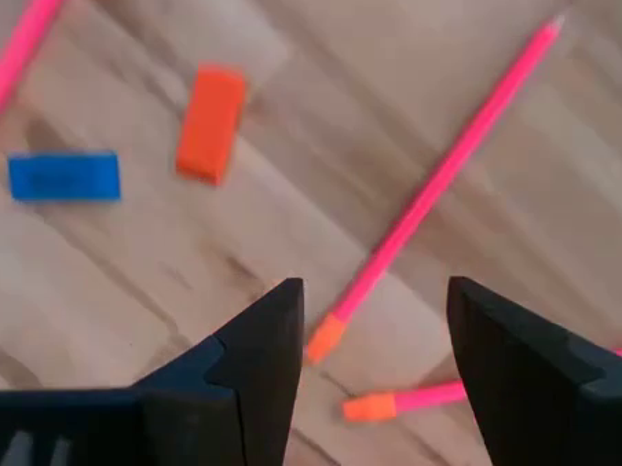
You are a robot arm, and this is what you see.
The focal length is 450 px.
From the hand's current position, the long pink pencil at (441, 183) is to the right.
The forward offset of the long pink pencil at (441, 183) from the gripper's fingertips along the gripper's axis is 93 millimetres.
